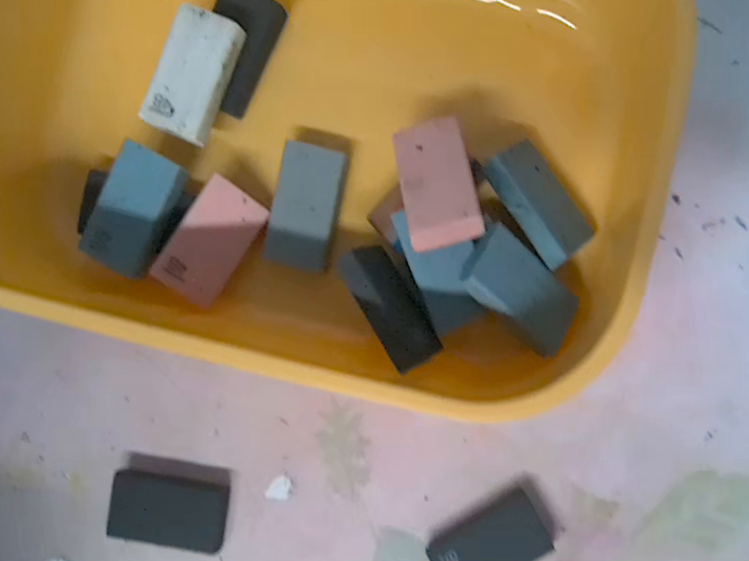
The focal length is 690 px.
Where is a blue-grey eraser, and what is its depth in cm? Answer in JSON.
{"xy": [539, 203], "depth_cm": 25.6}
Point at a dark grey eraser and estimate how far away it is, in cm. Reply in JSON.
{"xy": [504, 535], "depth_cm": 26.7}
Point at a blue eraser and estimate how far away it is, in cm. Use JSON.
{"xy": [437, 266], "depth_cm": 25.2}
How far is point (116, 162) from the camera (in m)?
0.26
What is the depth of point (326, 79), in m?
0.28
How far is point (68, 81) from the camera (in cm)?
28.2
